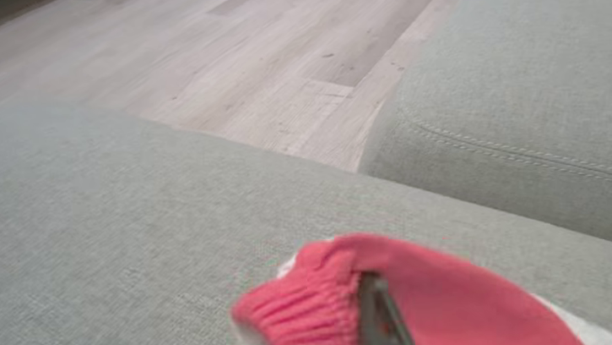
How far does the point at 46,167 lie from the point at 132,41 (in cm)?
132.0

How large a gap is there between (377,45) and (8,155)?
111.8cm

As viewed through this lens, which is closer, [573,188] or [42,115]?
[573,188]

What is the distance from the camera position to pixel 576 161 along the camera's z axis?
12.28 inches

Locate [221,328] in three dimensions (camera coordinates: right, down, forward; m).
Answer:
(-0.037, 0.067, 0.175)

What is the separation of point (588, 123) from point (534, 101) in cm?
4.5

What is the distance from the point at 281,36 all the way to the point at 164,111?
18.90 inches

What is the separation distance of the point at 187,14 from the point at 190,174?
150.0cm

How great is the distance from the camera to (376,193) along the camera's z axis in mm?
255

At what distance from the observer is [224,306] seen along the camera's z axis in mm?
185

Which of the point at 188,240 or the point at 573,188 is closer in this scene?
the point at 188,240

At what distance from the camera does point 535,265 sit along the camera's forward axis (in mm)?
196

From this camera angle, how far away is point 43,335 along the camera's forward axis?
0.183 m

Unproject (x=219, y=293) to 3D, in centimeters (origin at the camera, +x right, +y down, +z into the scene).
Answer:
(-4.1, 5.7, 19.2)

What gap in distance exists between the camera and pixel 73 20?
171.0 cm

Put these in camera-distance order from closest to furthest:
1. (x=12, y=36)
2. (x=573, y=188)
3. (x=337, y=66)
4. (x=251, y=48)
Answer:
(x=573, y=188), (x=337, y=66), (x=251, y=48), (x=12, y=36)

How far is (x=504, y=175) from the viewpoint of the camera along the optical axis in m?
0.333

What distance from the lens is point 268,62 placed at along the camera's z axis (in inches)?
50.20

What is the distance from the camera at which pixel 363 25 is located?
4.633ft

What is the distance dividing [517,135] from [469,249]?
16.7 cm

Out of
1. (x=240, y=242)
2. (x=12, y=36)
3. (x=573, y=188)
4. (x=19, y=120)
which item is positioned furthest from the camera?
(x=12, y=36)

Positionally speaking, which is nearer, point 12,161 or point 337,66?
point 12,161

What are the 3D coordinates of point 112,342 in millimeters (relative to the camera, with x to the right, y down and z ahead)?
(-84, 73, 175)
